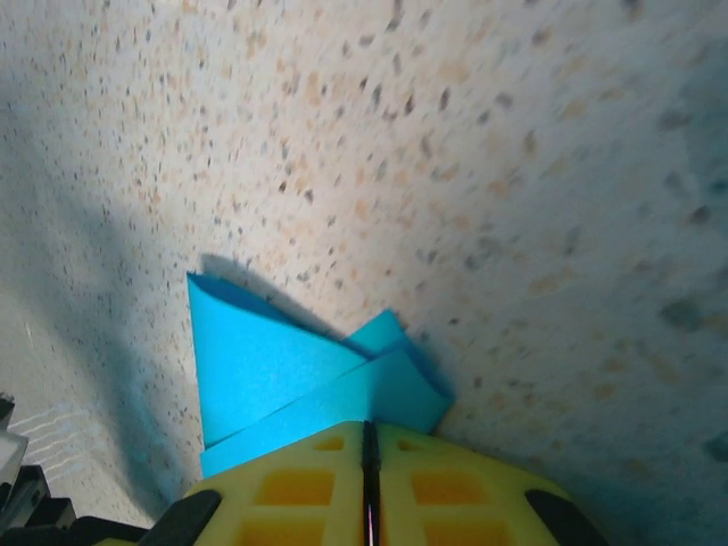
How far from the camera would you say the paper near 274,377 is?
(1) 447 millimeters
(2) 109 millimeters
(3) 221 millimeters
2
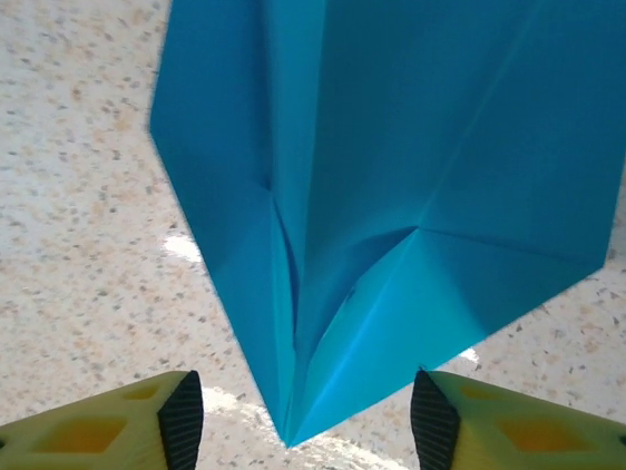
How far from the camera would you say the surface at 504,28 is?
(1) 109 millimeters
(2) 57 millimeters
1
